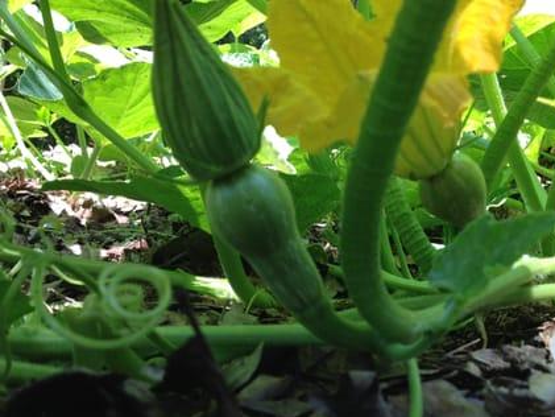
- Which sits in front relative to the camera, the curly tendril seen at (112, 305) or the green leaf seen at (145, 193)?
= curly tendril
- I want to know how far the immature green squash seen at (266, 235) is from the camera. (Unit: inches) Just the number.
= 21.1
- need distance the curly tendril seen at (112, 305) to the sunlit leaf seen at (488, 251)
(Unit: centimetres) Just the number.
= 15.9
